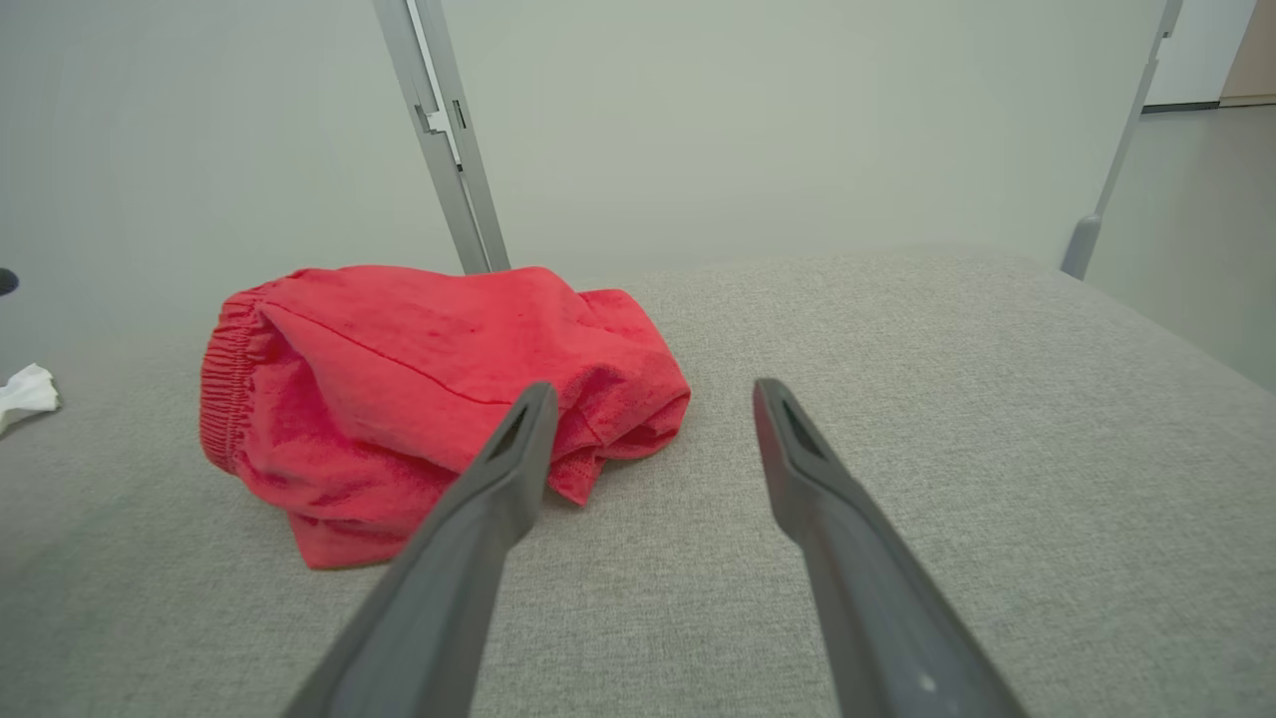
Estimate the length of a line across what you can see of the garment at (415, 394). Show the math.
True span ≈ 21.6 cm
Opposite edges: (205, 454), (655, 328)
Span in the image = √((655 − 205)² + (454 − 328)²) = 467 px
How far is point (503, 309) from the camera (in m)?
0.246
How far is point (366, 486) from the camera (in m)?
0.196
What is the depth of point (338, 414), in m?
0.199
